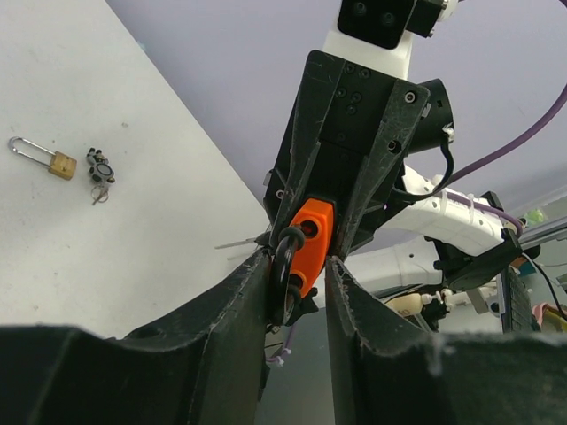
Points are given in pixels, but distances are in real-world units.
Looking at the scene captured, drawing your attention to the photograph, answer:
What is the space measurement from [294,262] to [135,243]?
0.443 metres

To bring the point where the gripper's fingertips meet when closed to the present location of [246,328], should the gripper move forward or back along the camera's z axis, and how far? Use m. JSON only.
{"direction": "back", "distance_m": 0.050}

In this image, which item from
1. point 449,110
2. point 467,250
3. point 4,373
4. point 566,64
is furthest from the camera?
point 566,64

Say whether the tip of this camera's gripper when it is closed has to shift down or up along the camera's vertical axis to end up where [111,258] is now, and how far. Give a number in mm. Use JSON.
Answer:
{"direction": "down", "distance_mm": 41}

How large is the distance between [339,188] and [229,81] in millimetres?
613

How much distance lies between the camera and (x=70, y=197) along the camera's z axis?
50.5cm

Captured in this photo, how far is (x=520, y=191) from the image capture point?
31.74 inches

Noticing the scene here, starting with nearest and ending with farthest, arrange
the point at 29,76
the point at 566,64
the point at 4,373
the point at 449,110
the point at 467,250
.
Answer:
the point at 4,373
the point at 449,110
the point at 467,250
the point at 29,76
the point at 566,64

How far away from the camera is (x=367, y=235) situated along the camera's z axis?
0.245 metres

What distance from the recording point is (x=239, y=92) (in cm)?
79.6

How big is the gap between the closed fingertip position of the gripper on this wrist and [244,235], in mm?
622

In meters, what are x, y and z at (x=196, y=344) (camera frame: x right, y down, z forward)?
(-0.014, 0.022, 0.063)

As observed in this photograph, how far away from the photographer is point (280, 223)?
0.190m

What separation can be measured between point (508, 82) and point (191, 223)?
2.105 ft

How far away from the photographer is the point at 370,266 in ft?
1.818

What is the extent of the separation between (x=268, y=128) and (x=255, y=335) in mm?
737

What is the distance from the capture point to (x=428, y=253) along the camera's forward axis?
53.7cm

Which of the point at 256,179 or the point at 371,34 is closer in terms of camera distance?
the point at 371,34

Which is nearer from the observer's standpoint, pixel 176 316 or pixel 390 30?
pixel 176 316

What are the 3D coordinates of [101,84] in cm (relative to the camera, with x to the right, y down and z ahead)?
(-28.8, -20.3, 62.8)

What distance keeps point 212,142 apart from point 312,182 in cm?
59.4

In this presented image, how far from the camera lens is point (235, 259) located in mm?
713

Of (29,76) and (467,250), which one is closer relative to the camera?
(467,250)

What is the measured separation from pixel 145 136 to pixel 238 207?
225 mm

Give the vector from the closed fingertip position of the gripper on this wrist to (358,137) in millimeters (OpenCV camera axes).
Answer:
(42, -66, 92)

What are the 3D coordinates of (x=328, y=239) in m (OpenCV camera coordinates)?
(0.020, 0.012, 0.173)

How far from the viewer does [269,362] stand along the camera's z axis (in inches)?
24.61
